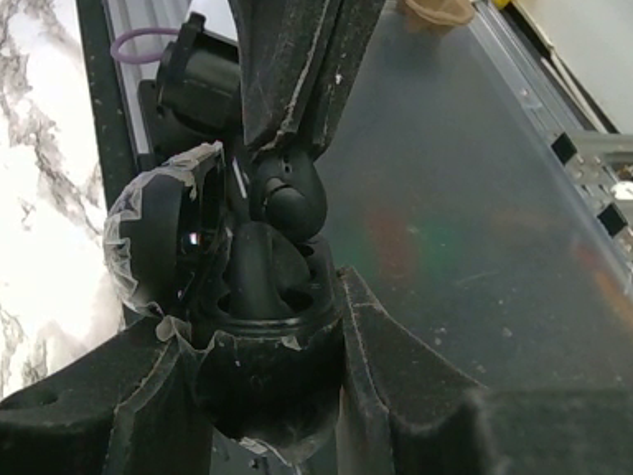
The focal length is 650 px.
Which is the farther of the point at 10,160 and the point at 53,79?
the point at 53,79

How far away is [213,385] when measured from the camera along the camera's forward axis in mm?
104

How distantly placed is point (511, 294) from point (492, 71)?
374 millimetres

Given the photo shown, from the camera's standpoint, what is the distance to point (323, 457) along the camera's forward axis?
0.455 m

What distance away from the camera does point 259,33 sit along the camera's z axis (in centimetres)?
12.9

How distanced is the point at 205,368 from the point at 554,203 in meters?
0.696

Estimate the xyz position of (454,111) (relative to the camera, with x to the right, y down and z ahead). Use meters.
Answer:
(0.166, -0.153, 0.774)

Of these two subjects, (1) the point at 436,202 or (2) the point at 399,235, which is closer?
(2) the point at 399,235

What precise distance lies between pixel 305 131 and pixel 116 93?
1.707 ft

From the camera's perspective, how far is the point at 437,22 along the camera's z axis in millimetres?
837

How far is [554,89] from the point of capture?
89.3 cm

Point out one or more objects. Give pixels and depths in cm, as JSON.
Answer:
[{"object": "charging case", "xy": [259, 365], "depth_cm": 9.8}]

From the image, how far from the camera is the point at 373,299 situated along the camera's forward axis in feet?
0.402

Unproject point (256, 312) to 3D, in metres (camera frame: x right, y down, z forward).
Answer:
(-0.010, 0.013, 0.111)

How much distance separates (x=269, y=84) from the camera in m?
0.122

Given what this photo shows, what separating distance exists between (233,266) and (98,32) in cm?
60.1

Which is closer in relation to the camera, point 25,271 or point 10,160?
point 25,271

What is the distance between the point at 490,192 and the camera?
70.5cm
